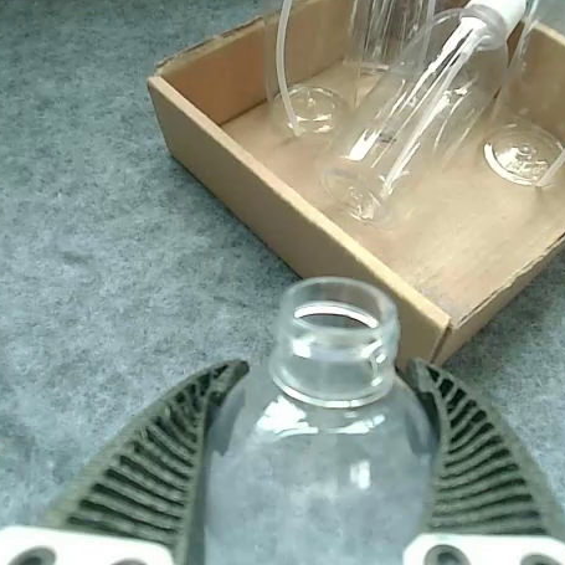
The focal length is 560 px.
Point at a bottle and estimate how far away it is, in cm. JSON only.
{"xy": [320, 441], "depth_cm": 9.7}
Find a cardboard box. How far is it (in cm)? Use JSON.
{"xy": [450, 267], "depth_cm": 22.3}
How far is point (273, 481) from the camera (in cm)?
9.3
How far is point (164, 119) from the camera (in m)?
0.23
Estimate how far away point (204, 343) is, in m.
0.20
